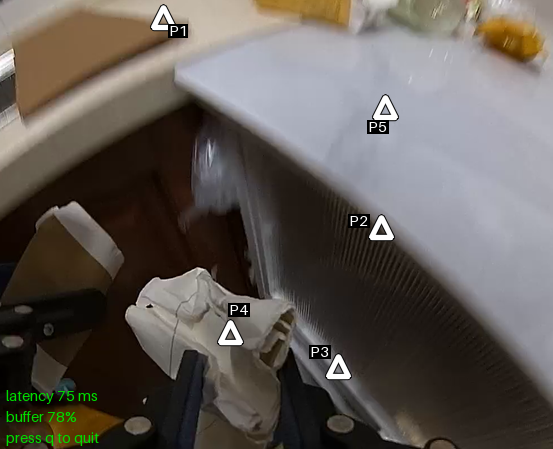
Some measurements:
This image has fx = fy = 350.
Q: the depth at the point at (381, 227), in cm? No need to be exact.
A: around 14 cm
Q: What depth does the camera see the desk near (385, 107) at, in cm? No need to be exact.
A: around 19 cm
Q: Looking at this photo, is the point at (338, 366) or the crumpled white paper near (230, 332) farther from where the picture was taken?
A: the point at (338, 366)
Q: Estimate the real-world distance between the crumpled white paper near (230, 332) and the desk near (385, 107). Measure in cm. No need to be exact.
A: around 15 cm
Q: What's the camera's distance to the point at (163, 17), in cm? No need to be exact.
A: around 35 cm
